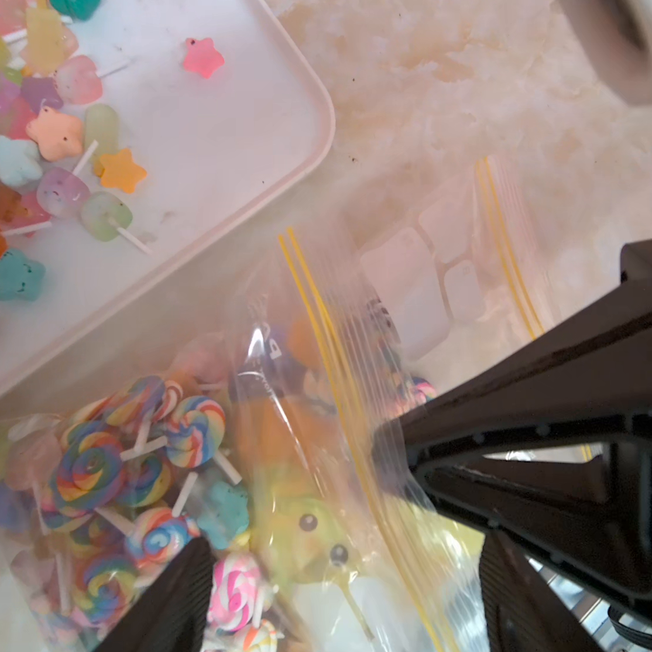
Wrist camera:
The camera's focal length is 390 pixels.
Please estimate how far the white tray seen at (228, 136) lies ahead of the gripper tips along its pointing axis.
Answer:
roughly 177 millimeters
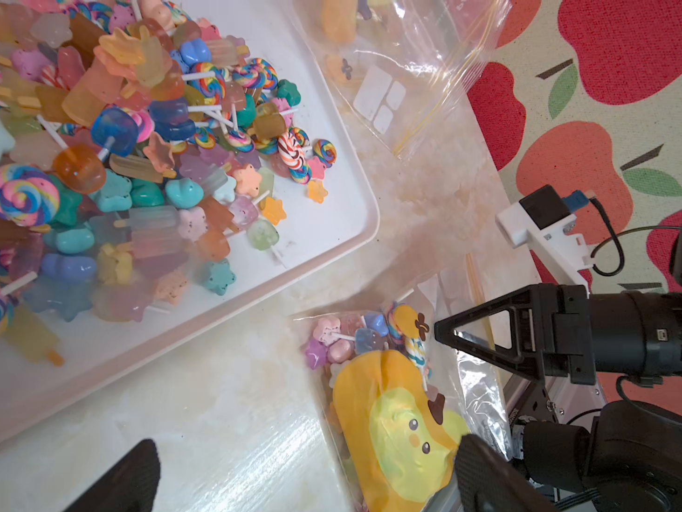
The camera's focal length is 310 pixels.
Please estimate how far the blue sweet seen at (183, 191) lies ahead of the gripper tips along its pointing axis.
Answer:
roughly 130 millimeters
